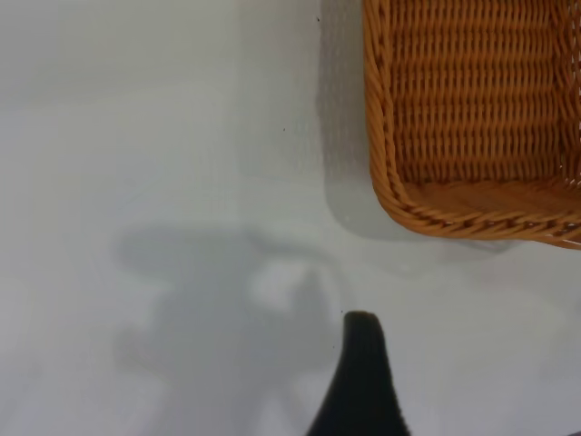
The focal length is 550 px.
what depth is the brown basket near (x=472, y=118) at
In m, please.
Depth: 0.391 metres.

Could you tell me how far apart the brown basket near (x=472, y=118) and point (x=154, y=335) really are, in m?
About 0.264 metres, straight-line.

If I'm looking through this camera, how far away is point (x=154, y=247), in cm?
Estimated at 37.7 centimetres.

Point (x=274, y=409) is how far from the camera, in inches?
Its depth is about 14.9 inches.

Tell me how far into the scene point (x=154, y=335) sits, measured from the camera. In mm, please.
Its depth is about 374 millimetres.

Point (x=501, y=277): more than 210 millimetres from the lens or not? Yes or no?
yes

